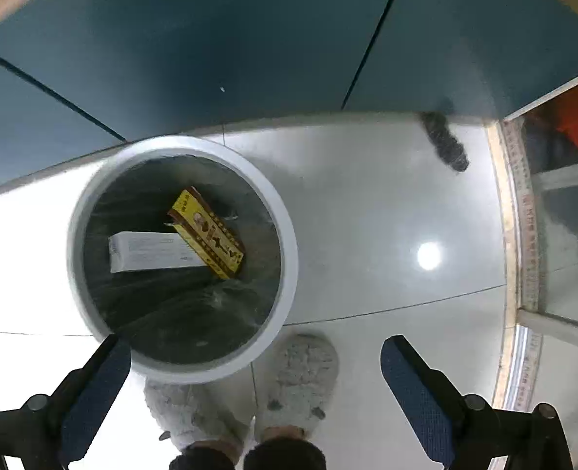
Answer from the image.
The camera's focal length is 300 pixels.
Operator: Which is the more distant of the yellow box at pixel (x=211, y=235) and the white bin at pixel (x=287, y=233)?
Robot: The yellow box
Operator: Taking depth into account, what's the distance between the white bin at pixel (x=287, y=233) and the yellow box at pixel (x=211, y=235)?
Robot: 172 millimetres
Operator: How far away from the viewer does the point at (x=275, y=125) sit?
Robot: 527 millimetres
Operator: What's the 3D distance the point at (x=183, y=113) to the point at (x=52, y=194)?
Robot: 377 millimetres
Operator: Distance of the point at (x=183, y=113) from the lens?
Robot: 381 millimetres
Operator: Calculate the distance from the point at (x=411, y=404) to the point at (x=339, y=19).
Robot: 274 millimetres
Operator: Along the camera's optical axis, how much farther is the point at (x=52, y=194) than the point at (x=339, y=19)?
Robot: 283 millimetres
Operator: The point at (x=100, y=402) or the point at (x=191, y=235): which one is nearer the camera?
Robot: The point at (x=100, y=402)
